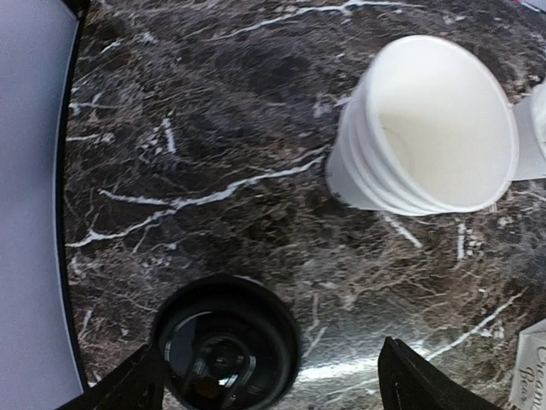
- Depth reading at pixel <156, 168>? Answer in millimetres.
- 270 mm
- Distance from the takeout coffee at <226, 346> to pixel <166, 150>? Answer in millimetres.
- 200 mm
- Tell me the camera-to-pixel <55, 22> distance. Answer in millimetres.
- 284 mm
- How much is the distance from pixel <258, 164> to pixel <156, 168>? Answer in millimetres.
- 100 mm
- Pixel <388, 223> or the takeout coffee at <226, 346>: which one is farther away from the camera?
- pixel <388, 223>
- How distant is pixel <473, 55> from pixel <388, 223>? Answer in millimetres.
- 268 mm
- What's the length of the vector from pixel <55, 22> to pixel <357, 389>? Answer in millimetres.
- 598 mm
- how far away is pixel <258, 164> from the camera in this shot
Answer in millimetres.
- 270 mm
